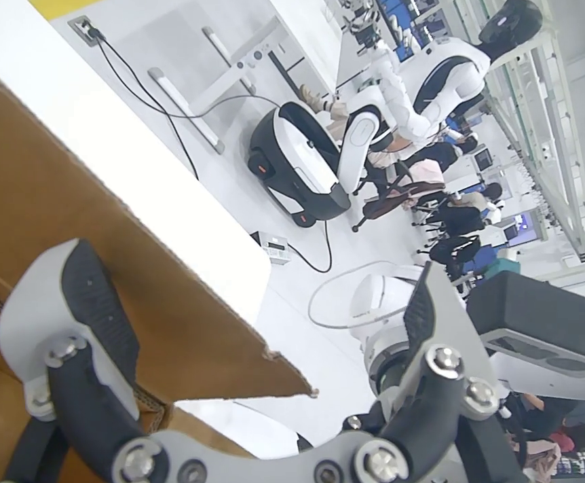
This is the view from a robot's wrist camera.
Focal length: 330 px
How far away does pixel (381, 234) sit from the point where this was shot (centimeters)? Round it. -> 336
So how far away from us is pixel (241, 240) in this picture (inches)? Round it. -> 23
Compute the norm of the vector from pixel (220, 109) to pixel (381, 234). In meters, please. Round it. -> 2.11
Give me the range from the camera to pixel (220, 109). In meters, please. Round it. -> 1.84
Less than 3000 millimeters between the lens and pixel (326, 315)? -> Yes
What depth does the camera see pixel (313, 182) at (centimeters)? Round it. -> 180
